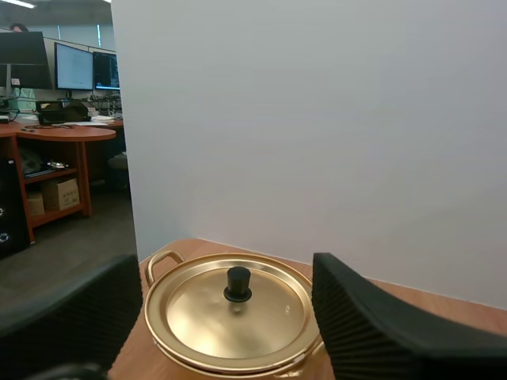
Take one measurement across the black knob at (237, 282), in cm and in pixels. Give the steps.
True span ≈ 3.2 cm
Edges: (237, 266), (237, 302)
Span in the image = 302 - 266 = 36 px
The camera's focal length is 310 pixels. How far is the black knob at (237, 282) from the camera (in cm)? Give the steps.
Distance from the camera = focal length × true span / span in the image = 310 × 3.2 / 36 = 27.6 cm
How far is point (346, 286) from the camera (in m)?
0.086
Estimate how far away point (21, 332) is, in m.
0.064
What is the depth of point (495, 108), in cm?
36.7
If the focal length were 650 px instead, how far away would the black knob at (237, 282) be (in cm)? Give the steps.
Distance from the camera = focal length × true span / span in the image = 650 × 3.2 / 36 = 57.8 cm
